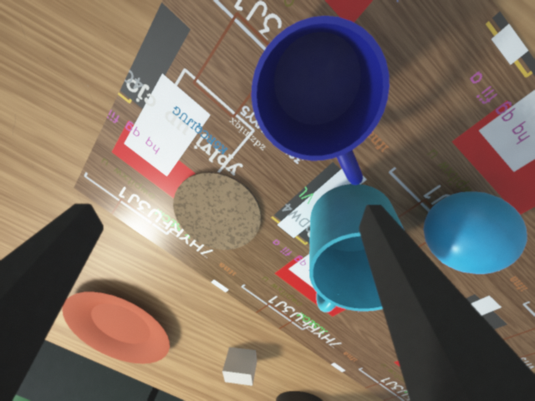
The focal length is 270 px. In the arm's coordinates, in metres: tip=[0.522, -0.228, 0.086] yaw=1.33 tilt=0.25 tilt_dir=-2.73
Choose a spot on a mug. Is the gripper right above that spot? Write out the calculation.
Mug: pixel (321, 90)
Spot straight below the gripper: (280, 116)
Gap right in the image ≈ 0.032 m
Gap up in the image ≈ 0.022 m
Image right, in the arm's axes = (cos(yaw), sin(yaw)) = (cos(1.33), sin(1.33)) = (0.238, 0.971)
Image up, in the arm's axes = (-sin(yaw), cos(yaw)) = (-0.971, 0.238)
Move = gap right · image right + gap up · image up = 0.032 · (0.238, 0.971) + 0.022 · (-0.971, 0.238) = (-0.014, 0.036) m
Goal = tip + move = (0.522, -0.228) + (-0.014, 0.036) = (0.508, -0.192) m
Distance to move = √((-0.014)² + 0.036²) = 0.039 m
Lined up (within 0.02 m)? 0.039 ≥ 0.02, so no
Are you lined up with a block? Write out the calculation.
Block: pixel (240, 366)
Spot straight below the gripper: (280, 116)
Gap right in the image ≈ -0.048 m
Gap up in the image ≈ -0.356 m
Image right, in the arm's axes = (cos(yaw), sin(yaw)) = (cos(1.33), sin(1.33)) = (0.238, 0.971)
Image up, in the arm's axes = (-sin(yaw), cos(yaw)) = (-0.971, 0.238)
Move = gap right · image right + gap up · image up = -0.048 · (0.238, 0.971) + (-0.356) · (-0.971, 0.238) = (0.334, -0.131) m
Goal = tip + move = (0.522, -0.228) + (0.334, -0.131) = (0.856, -0.359) m
Distance to move = √(0.334² + (-0.131)²) = 0.359 m
Lined up (within 0.02 m)? 0.359 ≥ 0.02, so no
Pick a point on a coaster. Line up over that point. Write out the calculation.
Coaster: pixel (216, 210)
Spot straight below the gripper: (280, 116)
Gap right in the image ≈ -0.065 m
Gap up in the image ≈ -0.100 m
Image right, in the arm's axes = (cos(yaw), sin(yaw)) = (cos(1.33), sin(1.33)) = (0.238, 0.971)
Image up, in the arm's axes = (-sin(yaw), cos(yaw)) = (-0.971, 0.238)
Move = gap right · image right + gap up · image up = -0.065 · (0.238, 0.971) + (-0.100) · (-0.971, 0.238) = (0.082, -0.087) m
Goal = tip + move = (0.522, -0.228) + (0.082, -0.087) = (0.604, -0.315) m
Distance to move = √(0.082² + (-0.087)²) = 0.120 m
Lined up to begin with (within 0.02 m)? 0.120 ≥ 0.02, so no
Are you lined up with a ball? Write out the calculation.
Ball: pixel (475, 232)
Spot straight below the gripper: (280, 116)
Gap right in the image ≈ 0.148 m
Gap up in the image ≈ -0.063 m
Image right, in the arm's axes = (cos(yaw), sin(yaw)) = (cos(1.33), sin(1.33)) = (0.238, 0.971)
Image up, in the arm's axes = (-sin(yaw), cos(yaw)) = (-0.971, 0.238)
Move = gap right · image right + gap up · image up = 0.148 · (0.238, 0.971) + (-0.063) · (-0.971, 0.238) = (0.096, 0.129) m
Goal = tip + move = (0.522, -0.228) + (0.096, 0.129) = (0.618, -0.099) m
Distance to move = √(0.096² + 0.129²) = 0.161 m
Lined up (within 0.02 m)? 0.161 ≥ 0.02, so no
